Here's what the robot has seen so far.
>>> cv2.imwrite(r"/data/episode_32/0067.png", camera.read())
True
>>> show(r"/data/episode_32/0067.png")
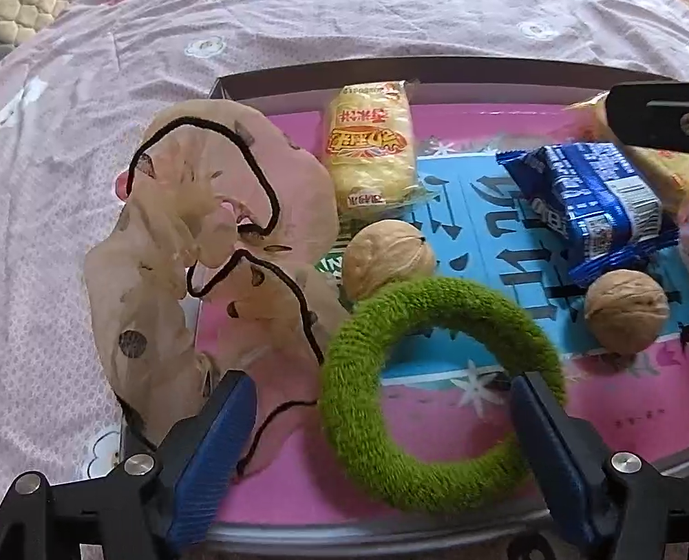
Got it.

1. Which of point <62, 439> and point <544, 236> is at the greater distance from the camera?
Point <544, 236>.
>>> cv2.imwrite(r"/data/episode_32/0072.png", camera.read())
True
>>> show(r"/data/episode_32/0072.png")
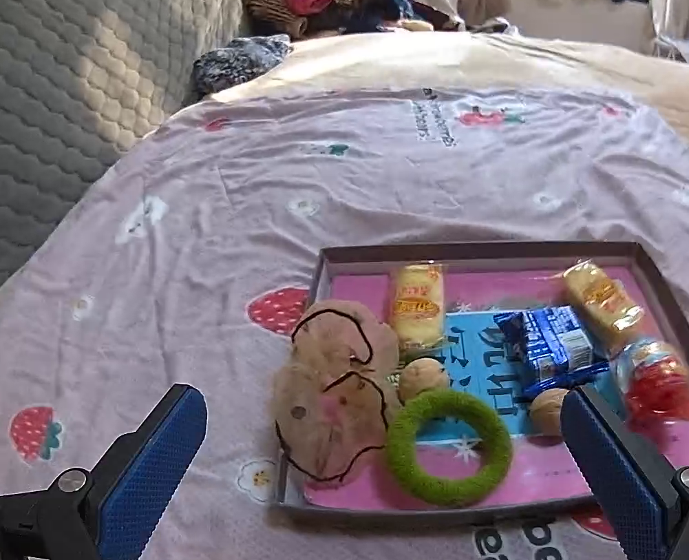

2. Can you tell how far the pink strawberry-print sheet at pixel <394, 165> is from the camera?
51.7 centimeters.
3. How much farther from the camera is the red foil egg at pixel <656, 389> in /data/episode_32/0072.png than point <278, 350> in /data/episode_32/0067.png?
8.3 centimeters.
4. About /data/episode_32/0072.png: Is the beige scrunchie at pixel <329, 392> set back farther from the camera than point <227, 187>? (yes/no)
No.
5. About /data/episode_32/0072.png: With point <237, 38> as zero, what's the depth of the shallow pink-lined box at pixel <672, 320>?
-100.2 centimeters.
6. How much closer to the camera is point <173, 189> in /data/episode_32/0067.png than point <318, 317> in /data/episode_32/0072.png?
14.1 centimeters.
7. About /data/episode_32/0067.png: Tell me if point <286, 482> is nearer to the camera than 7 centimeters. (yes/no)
No.
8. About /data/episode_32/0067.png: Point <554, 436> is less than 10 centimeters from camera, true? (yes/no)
Yes.
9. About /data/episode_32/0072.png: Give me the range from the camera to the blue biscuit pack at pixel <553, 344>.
27.5 centimeters.
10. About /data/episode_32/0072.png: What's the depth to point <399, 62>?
99.7 centimeters.
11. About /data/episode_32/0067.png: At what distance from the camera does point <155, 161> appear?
11.1 centimeters.
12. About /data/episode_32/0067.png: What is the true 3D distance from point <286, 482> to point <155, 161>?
10.7 centimeters.
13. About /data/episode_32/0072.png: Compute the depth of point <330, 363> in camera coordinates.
25.3 centimeters.
